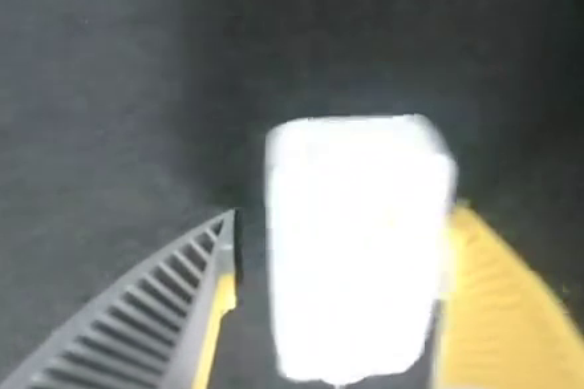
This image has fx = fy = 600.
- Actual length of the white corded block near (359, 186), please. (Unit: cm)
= 5.3
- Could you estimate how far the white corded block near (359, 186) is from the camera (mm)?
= 106
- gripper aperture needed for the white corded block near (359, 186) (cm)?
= 3.3
